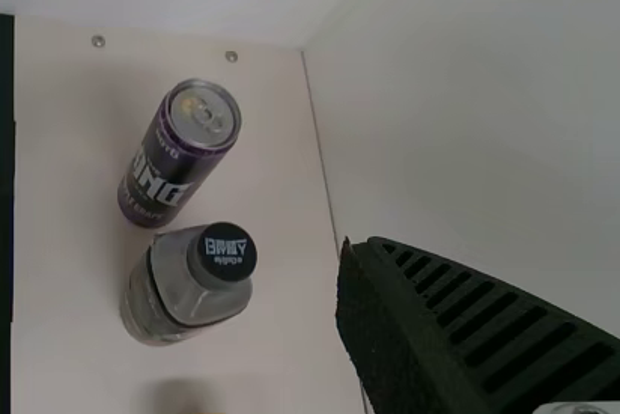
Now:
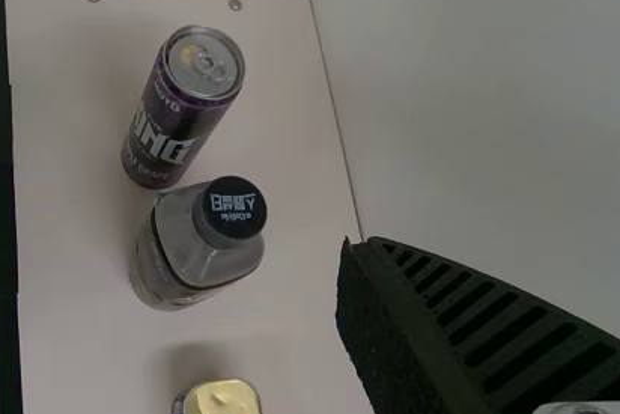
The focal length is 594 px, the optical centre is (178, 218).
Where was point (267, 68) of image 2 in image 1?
[259, 117]
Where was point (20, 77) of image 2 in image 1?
[25, 114]
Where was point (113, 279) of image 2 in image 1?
[104, 312]
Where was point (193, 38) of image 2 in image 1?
[194, 91]
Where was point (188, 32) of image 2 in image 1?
[190, 85]
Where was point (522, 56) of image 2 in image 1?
[496, 124]
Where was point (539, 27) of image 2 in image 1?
[511, 99]
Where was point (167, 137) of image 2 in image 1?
[165, 181]
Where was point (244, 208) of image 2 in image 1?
[236, 253]
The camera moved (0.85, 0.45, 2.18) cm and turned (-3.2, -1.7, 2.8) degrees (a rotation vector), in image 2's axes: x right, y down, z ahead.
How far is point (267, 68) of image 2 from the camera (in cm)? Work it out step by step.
In image 1: (259, 117)
Lens distortion: small
Corrected for the turn = (259, 117) rotated by (3.2, 1.7, -2.8) degrees = (272, 78)
Disparity in y = 78 - 68 = 10 px
Pixels from centre = 78 - 218 = -140 px
Depth = (focal length * move down - pixels from centre * move ahead) / disparity = (594 * 0.45 - (-140) * 2.18) / 10 = (267.3 - (-305.2)) / 10 = 572.5 / 10 = 57.2 cm
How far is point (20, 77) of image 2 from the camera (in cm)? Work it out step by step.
In image 1: (25, 114)
Lens distortion: small
Corrected for the turn = (25, 114) rotated by (3.2, 1.7, -2.8) degrees = (36, 88)
Disparity in x = 36 - 20 = 16 px
Pixels from centre = 36 - 178 = -142 px
Depth = (focal length * move right - pixels from centre * move ahead) / disparity = (594 * 0.85 - (-142) * 2.18) / 16 = (504.9 - (-309.56)) / 16 = 814.46 / 16 = 50.9 cm
